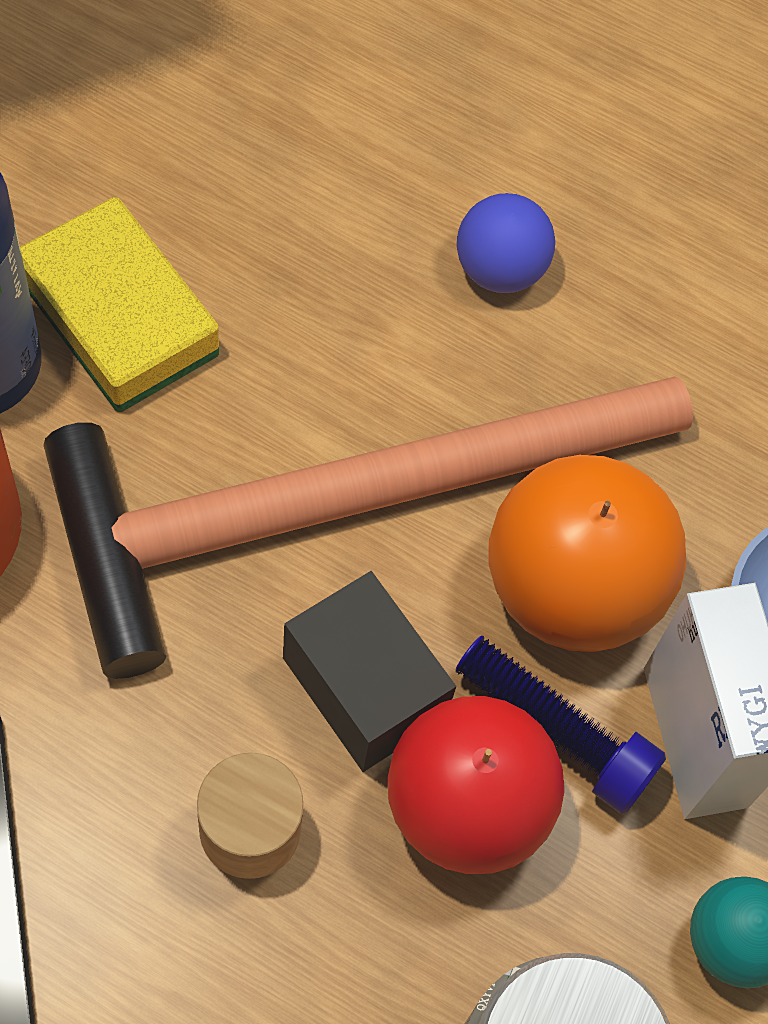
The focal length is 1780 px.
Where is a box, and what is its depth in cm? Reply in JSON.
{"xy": [714, 699], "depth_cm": 67.5}
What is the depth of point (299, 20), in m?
0.904
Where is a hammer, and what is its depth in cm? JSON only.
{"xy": [305, 498], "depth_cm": 76.3}
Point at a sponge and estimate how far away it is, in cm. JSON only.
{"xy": [118, 304], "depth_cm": 79.5}
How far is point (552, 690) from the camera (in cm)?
73.9
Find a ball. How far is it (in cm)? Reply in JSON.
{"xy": [733, 931], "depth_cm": 67.9}
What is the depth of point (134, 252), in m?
0.807
